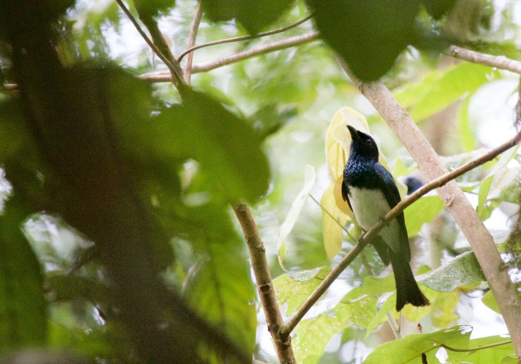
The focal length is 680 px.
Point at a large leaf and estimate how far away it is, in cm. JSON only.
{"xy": [206, 145], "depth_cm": 65.2}
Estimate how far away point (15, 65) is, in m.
0.631
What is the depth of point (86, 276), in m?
0.649
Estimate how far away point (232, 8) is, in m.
0.637
